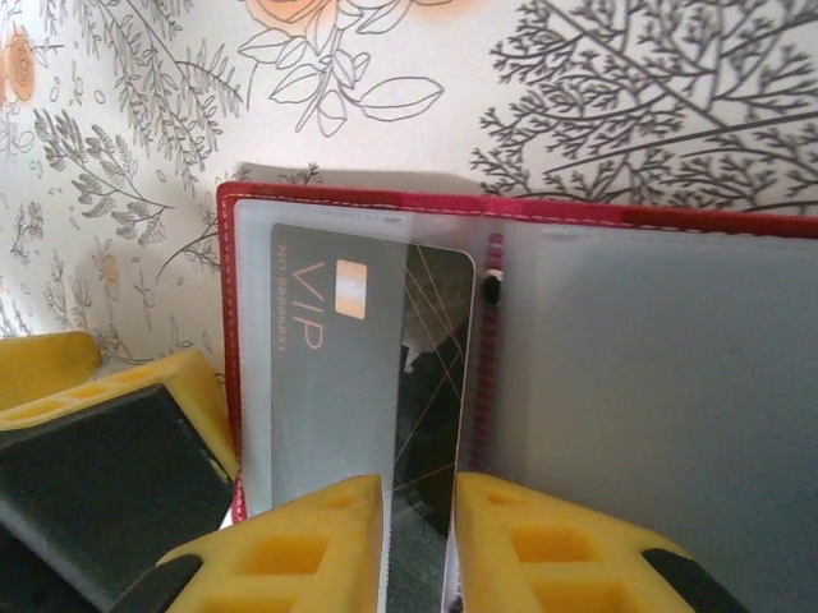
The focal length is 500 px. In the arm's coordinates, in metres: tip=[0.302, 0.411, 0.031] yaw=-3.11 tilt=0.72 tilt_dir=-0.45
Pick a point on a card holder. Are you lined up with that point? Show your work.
Card holder: at (639, 385)
Spot straight below the gripper: (447, 476)
Offset right in the image ≈ 0.035 m
Offset up in the image ≈ 0.024 m
Image right, in the arm's axes = (cos(yaw), sin(yaw)) = (cos(-3.11), sin(-3.11)) = (-1.000, -0.032)
Image up, in the arm's axes = (-sin(yaw), cos(yaw)) = (0.032, -1.000)
Move = offset right × image right + offset up × image up = 0.035 × (-1.000, -0.032) + 0.024 × (0.032, -1.000) = (-0.034, -0.025) m
New position = tip + move = (0.302, 0.411) + (-0.034, -0.025) = (0.268, 0.386) m
Length of the move = √((-0.034)² + (-0.025)²) = 0.042 m
Lined up (within 0.02 m)? 0.042 ≥ 0.02, so no
